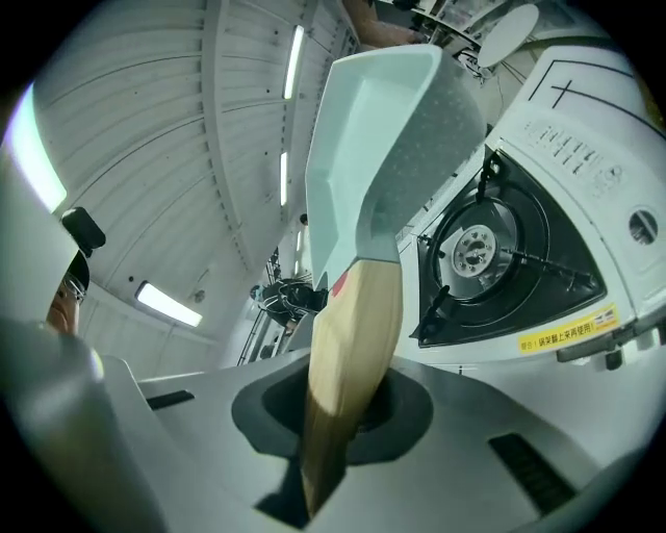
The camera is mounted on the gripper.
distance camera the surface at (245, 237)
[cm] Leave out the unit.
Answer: 299.3
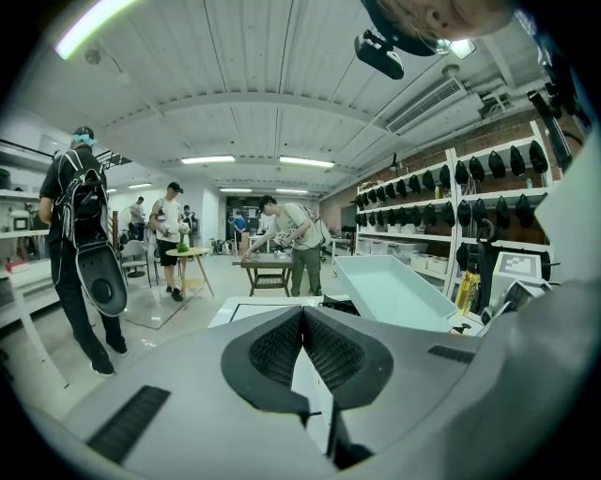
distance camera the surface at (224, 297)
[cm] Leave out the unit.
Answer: 200.7
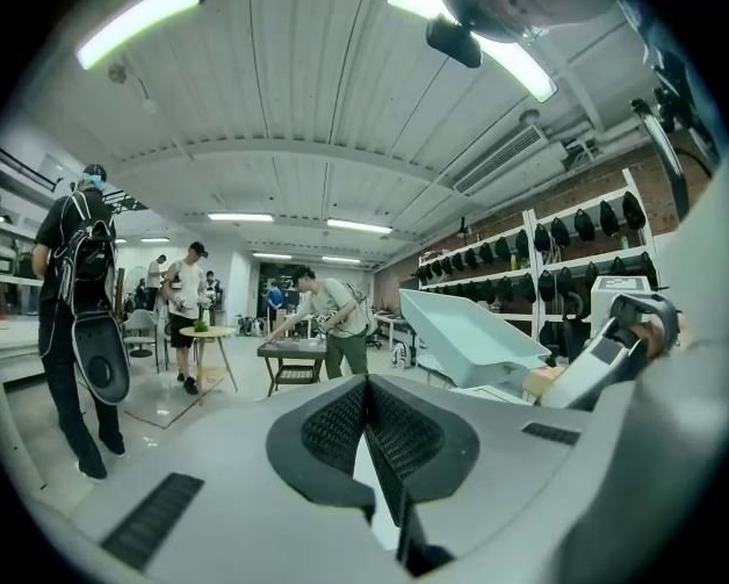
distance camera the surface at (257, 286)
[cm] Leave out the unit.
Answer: 529.8
